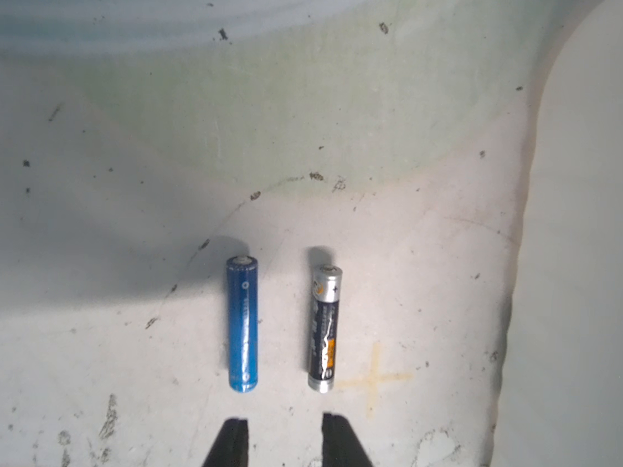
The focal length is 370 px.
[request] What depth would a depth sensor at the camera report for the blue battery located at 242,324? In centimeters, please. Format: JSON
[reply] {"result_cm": 12.2}
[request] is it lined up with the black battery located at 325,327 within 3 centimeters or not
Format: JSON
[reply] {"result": true}
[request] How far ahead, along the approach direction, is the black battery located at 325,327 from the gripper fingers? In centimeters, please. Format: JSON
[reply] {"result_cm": 3.4}
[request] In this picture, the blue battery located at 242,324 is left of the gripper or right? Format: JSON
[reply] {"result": "left"}
